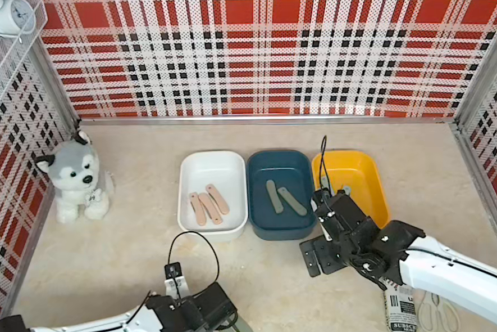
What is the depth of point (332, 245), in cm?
74.2
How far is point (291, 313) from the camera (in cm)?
87.5
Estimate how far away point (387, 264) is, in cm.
58.2
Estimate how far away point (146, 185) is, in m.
1.097
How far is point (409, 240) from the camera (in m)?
0.579
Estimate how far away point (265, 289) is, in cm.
90.4
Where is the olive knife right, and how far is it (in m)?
(300, 209), 1.032 m
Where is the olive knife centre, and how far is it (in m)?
(271, 186), 1.076 m
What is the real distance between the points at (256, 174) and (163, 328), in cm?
57.7
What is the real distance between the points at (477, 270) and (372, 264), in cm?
13.3
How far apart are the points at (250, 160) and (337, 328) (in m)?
0.444
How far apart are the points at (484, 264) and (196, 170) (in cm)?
71.4
